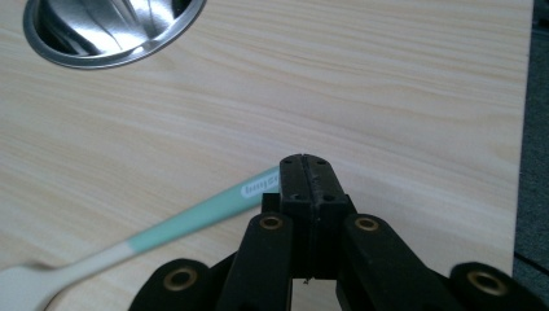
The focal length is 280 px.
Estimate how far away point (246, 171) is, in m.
0.161
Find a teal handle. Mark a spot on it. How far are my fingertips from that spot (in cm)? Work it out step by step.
Where the fingertips would meet: at (296, 177), depth ≈ 11.2 cm
Teal handle: at (238, 197), depth ≈ 15.1 cm
Ahead = object depth - fingertip depth = 15.1 - 11.2 = 3.9 cm
Right of the fingertips ≈ -2.8 cm
Down from the fingertips ≈ 1.4 cm
Straight-line distance = sqrt(ahead^2 + right^2 + down^2) = sqrt(3.9^2 + (-2.8)^2 + 1.4^2) = 5.0 cm
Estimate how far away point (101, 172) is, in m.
0.169
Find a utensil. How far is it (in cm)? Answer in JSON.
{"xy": [31, 283], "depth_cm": 14.8}
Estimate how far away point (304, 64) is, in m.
0.185
